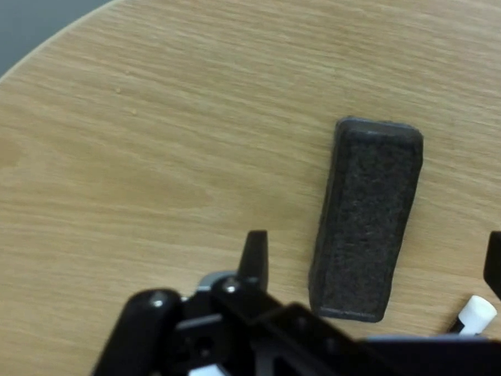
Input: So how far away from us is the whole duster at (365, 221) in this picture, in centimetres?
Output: 24.6 cm.
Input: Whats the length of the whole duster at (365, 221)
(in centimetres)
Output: 12.9 cm.
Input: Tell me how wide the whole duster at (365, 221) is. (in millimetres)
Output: 52 mm.
